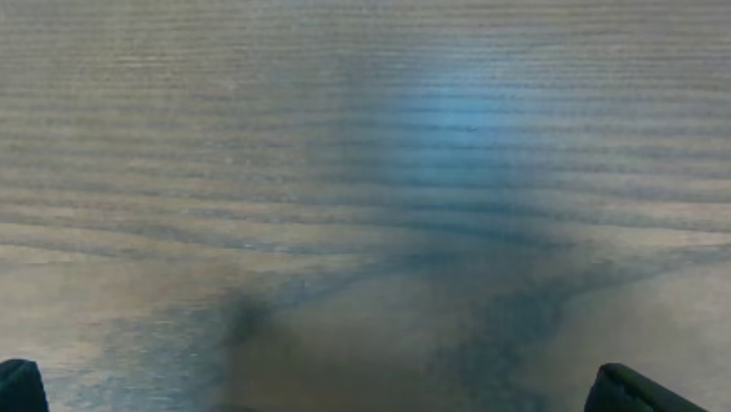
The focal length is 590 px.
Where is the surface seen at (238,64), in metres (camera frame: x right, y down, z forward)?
(-0.047, -0.052, 0.211)

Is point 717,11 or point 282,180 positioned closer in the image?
point 282,180

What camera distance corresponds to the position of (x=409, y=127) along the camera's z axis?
0.660 ft

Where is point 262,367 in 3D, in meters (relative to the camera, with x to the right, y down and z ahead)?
(-0.030, 0.046, 0.169)

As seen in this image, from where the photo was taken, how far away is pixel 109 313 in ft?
0.570

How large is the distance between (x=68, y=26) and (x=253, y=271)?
0.418 ft

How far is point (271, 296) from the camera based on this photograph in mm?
177

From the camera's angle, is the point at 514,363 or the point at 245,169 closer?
the point at 514,363

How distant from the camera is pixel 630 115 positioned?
20.5 cm

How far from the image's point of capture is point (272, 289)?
7.01 inches

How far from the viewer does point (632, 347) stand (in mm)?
174

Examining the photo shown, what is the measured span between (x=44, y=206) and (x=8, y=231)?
1.4 centimetres

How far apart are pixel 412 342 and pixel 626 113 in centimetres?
10.7

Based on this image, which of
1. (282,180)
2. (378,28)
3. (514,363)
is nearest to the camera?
(514,363)

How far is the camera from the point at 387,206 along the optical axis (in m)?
0.190

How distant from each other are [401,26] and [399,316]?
0.108m

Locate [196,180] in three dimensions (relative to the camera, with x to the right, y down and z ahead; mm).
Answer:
(-57, -8, 192)

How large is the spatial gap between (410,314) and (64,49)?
162 millimetres

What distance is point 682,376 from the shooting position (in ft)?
0.562

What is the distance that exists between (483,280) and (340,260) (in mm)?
43

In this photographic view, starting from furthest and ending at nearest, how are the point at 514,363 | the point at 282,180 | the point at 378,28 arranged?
1. the point at 378,28
2. the point at 282,180
3. the point at 514,363

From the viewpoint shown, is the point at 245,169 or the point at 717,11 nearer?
the point at 245,169

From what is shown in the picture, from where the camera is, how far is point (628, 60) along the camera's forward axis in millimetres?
214
